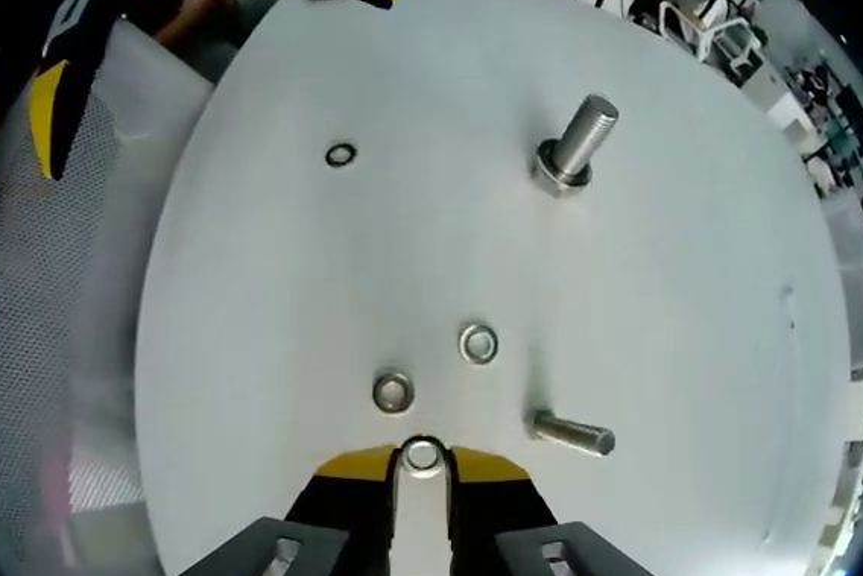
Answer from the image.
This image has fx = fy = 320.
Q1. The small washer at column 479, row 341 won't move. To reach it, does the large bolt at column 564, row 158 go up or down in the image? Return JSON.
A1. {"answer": "down"}

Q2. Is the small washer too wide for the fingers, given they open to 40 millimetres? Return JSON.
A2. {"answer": false}

